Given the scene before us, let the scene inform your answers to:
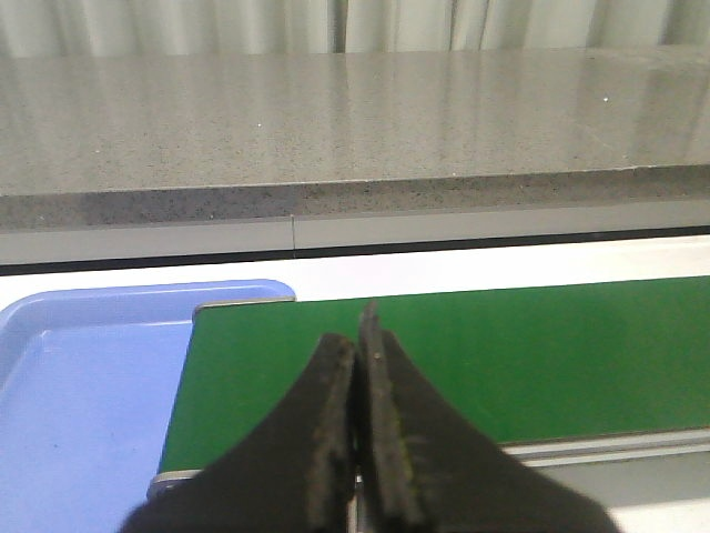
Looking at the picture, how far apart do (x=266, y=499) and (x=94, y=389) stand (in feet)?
1.440

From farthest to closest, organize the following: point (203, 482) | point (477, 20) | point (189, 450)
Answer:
point (477, 20) > point (189, 450) > point (203, 482)

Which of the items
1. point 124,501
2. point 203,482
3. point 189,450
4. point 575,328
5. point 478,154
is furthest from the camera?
point 478,154

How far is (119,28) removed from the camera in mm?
1049

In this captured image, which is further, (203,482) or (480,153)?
(480,153)

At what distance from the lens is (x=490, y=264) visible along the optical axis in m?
0.599

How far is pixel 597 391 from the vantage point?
0.350 meters

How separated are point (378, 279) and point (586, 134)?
0.331 metres

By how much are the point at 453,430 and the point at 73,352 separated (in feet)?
1.591

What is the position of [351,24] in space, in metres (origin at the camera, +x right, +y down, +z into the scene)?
(-0.010, -0.433, 1.093)

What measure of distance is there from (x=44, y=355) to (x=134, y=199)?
16.9 centimetres

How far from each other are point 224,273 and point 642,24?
106.6cm

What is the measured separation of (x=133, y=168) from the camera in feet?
1.963

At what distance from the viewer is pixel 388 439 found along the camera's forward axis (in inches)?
2.91

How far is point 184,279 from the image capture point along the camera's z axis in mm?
578

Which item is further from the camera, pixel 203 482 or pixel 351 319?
pixel 351 319

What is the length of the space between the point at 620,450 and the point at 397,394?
0.303 metres

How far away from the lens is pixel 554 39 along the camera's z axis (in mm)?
1163

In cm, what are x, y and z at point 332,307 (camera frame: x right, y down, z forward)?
(-1.9, 5.2, 43.0)

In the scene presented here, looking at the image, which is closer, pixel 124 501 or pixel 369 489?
pixel 369 489

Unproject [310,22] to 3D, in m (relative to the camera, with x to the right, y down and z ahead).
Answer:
(-0.091, -0.434, 1.084)

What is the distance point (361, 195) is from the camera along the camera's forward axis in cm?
57.9

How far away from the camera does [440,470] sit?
0.065 m
